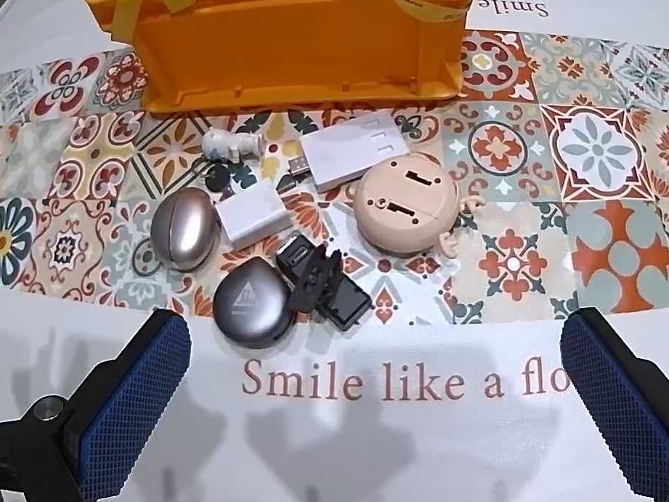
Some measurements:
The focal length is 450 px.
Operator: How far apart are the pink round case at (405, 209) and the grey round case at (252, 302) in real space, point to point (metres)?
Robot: My estimate is 0.116 metres.
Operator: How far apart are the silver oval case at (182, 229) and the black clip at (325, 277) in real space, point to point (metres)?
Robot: My estimate is 0.111 metres.
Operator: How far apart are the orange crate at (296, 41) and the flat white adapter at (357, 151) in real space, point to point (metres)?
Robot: My estimate is 0.097 metres.
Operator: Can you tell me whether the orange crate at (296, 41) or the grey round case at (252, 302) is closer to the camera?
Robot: The grey round case is in front.
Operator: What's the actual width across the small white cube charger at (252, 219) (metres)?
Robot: Approximately 0.048 metres.
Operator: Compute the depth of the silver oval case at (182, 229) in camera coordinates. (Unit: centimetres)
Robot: Approximately 29.6 centimetres.
